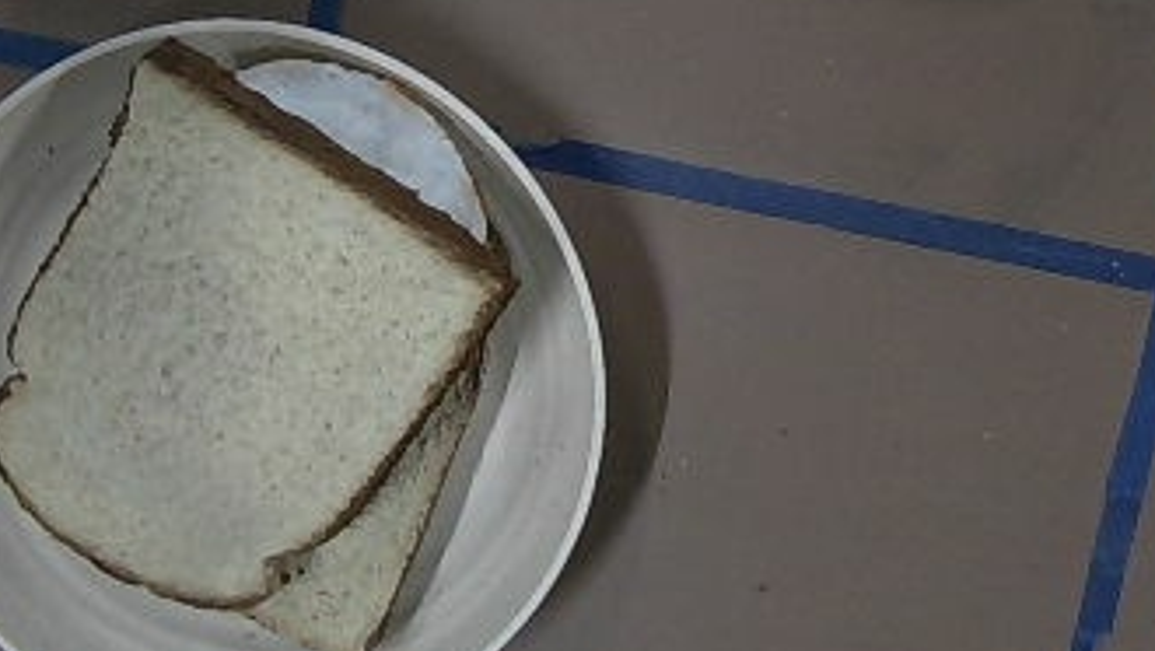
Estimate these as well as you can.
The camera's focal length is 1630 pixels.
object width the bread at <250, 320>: 103mm
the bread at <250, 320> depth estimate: 418mm
